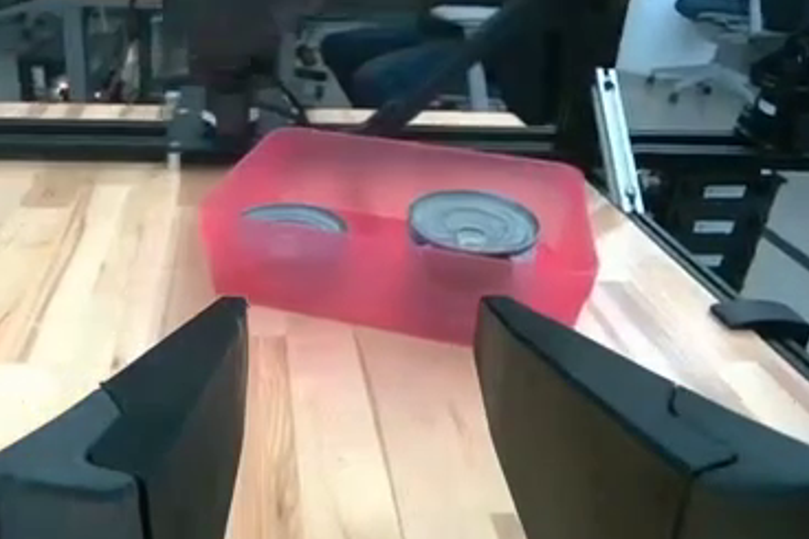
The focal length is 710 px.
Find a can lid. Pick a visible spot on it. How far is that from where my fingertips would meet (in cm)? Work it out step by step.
Where the fingertips would meet: at (374, 329), depth ≈ 11.0 cm
Can lid: at (467, 221), depth ≈ 46.5 cm
Forward = object depth - fingertip depth = 46.5 - 11.0 = 35.5 cm
Right of the fingertips ≈ 9.4 cm
Down from the fingertips ≈ -0.8 cm
Straight-line distance = √(forward² + right² + down²) = √(35.5² + 9.4² + (-0.8)²) = 36.7 cm
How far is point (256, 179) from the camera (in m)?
0.554
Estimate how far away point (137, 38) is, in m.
2.773
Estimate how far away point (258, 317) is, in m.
0.473
